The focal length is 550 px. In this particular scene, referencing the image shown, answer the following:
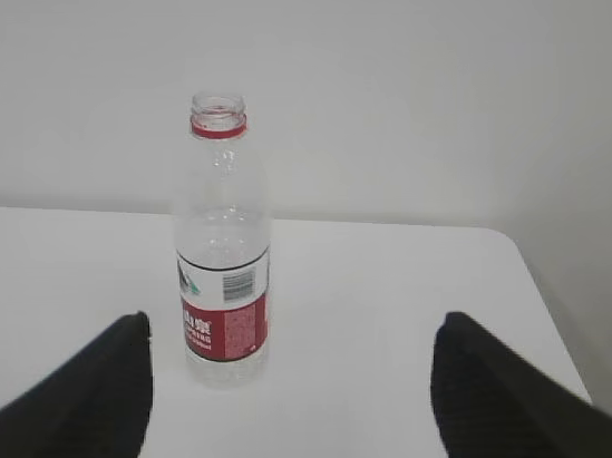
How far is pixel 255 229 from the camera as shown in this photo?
337 mm

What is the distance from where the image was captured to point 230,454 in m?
0.38

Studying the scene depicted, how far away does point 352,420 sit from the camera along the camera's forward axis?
0.40m

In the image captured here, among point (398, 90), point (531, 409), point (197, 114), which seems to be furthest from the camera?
point (398, 90)

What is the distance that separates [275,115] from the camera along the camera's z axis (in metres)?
0.53

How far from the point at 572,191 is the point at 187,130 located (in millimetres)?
404

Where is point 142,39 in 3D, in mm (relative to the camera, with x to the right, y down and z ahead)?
(-146, -169, 485)

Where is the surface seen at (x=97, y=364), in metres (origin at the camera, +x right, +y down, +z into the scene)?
(-0.035, 0.023, 0.092)

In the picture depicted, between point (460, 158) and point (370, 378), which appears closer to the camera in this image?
point (370, 378)

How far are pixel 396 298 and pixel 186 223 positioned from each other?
0.794ft

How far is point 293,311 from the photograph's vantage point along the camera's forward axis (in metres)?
0.48

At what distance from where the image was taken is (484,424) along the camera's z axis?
0.312 feet

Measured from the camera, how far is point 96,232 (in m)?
0.55

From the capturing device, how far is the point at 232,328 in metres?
0.37

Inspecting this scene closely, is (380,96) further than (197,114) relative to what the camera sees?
Yes

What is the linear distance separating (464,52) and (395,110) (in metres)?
0.08

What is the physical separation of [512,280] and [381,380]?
0.608ft

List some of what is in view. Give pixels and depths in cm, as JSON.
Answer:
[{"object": "bottle", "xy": [223, 294], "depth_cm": 35.1}]
